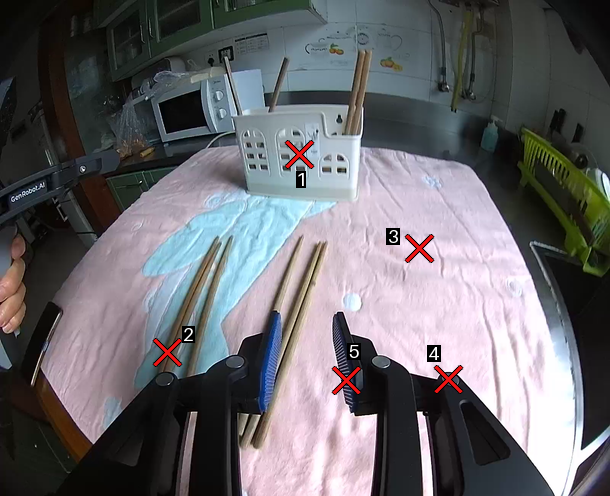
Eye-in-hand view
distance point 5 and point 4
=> 1.6 inches
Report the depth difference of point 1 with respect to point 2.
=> 4.6 inches
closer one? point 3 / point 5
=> point 5
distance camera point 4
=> 2.4 inches
